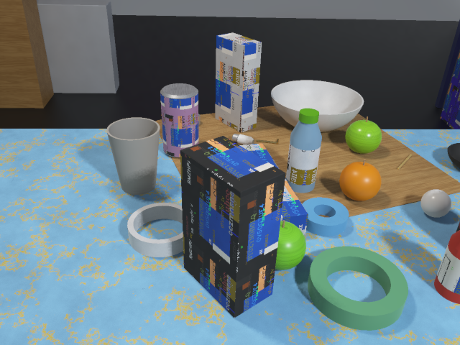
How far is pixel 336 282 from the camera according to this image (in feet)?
1.845

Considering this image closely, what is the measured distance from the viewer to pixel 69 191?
28.25 inches

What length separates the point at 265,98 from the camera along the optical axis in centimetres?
296.1

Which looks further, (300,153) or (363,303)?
(300,153)

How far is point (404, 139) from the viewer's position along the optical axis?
0.912 m

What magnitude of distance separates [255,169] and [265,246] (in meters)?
0.090

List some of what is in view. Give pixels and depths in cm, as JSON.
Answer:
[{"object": "box", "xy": [237, 80], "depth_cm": 86.8}, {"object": "ball", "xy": [435, 203], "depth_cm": 66.2}]

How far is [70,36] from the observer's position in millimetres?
2748

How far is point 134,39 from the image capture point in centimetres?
410.2

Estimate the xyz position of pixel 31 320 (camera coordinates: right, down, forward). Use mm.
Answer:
(-222, 166, 498)

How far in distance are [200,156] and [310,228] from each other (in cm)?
24.3

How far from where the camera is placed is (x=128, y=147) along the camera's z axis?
2.161 feet

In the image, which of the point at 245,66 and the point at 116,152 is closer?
the point at 116,152

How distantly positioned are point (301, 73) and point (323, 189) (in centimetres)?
281.4

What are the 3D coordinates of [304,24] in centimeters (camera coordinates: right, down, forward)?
(79.6, -158.1, 478.1)

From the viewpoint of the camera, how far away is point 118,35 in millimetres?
4192

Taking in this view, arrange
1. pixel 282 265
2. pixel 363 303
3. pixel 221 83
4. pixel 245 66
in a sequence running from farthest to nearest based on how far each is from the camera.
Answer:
pixel 221 83, pixel 245 66, pixel 282 265, pixel 363 303

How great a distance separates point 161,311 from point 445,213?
1.443ft
